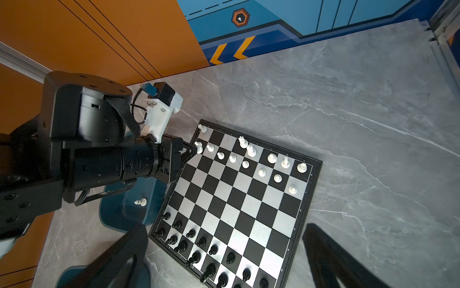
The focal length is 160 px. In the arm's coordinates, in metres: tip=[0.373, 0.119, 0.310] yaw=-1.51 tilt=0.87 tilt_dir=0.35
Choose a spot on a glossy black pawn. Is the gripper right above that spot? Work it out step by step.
Glossy black pawn: pixel (213, 251)
Where the gripper would land: (265, 210)
Gap right in the image ~ -0.114 m
Gap up in the image ~ -0.074 m
Image right, in the arm's axes = (cos(yaw), sin(yaw)) = (cos(-1.51), sin(-1.51)) = (0.061, -0.998)
Image up, in the arm's axes = (-sin(yaw), cos(yaw)) = (0.998, 0.061)
Move = gap right * image right + gap up * image up = -0.114 * (0.061, -0.998) + (-0.074) * (0.998, 0.061) = (-0.081, 0.109) m
Target = tip + move = (0.373, 0.119) + (-0.081, 0.109) = (0.292, 0.228) m
Length of the move = sqrt((-0.081)**2 + 0.109**2) = 0.136 m
Lined up (within 0.02 m)? 0.136 >= 0.02, so no
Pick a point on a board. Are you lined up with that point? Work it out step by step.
Board: pixel (241, 210)
Where the gripper would land: (265, 210)
Gap right in the image ~ -0.052 m
Gap up in the image ~ 0.000 m
Image right, in the arm's axes = (cos(yaw), sin(yaw)) = (cos(-1.51), sin(-1.51)) = (0.061, -0.998)
Image up, in the arm's axes = (-sin(yaw), cos(yaw)) = (0.998, 0.061)
Move = gap right * image right + gap up * image up = -0.052 * (0.061, -0.998) + 0.000 * (0.998, 0.061) = (-0.003, 0.052) m
Target = tip + move = (0.373, 0.119) + (-0.003, 0.052) = (0.370, 0.171) m
Length of the move = sqrt((-0.003)**2 + 0.052**2) = 0.052 m
Lined up (within 0.02 m)? 0.052 >= 0.02, so no
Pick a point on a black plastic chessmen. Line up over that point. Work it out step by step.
Black plastic chessmen: pixel (209, 272)
Where the gripper would land: (265, 210)
Gap right in the image ~ -0.121 m
Gap up in the image ~ -0.110 m
Image right, in the arm's axes = (cos(yaw), sin(yaw)) = (cos(-1.51), sin(-1.51)) = (0.061, -0.998)
Image up, in the arm's axes = (-sin(yaw), cos(yaw)) = (0.998, 0.061)
Move = gap right * image right + gap up * image up = -0.121 * (0.061, -0.998) + (-0.110) * (0.998, 0.061) = (-0.117, 0.114) m
Target = tip + move = (0.373, 0.119) + (-0.117, 0.114) = (0.256, 0.233) m
Length of the move = sqrt((-0.117)**2 + 0.114**2) = 0.163 m
Already lined up (within 0.02 m)? 0.163 >= 0.02, so no
